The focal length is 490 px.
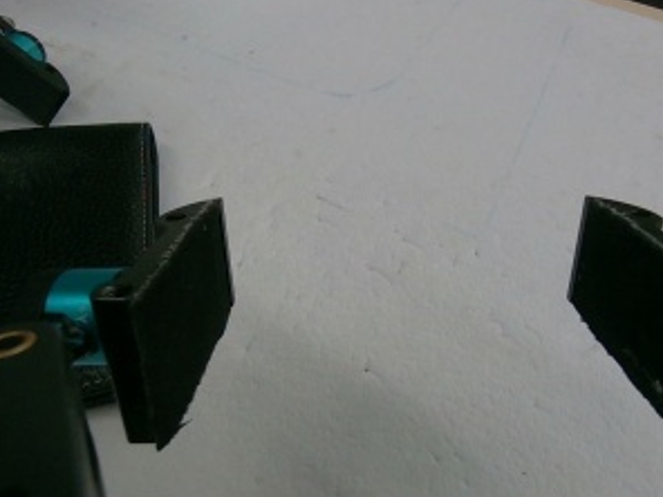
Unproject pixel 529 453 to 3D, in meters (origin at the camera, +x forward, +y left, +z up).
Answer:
(0.134, -0.056, -0.058)

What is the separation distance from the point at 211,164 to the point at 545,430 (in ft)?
0.516

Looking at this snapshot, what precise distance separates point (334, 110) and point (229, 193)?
71 mm

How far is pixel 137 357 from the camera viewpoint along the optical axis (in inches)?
2.83

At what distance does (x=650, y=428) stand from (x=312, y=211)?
134mm

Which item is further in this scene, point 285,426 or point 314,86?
point 314,86

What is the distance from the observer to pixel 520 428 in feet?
0.455

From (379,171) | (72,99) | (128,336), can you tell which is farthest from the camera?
(72,99)

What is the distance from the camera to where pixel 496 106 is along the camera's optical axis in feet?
0.791

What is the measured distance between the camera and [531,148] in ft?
0.725

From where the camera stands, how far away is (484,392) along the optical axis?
145 mm

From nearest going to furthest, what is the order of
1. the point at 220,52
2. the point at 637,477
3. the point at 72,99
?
1. the point at 637,477
2. the point at 72,99
3. the point at 220,52

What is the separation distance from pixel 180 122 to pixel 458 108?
0.131 metres

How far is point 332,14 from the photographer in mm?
292

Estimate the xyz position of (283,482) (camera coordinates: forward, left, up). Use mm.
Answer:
(128, 13, -62)

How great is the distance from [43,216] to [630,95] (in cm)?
28.1

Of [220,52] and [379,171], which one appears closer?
[379,171]

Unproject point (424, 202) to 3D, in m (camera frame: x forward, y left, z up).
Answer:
(0.196, -0.038, 0.019)

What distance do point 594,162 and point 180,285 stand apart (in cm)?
20.3

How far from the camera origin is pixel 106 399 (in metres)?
0.128

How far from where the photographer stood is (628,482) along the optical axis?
0.130 m

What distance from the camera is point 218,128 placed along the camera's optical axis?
22.0 centimetres

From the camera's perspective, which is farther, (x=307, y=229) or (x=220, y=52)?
(x=220, y=52)
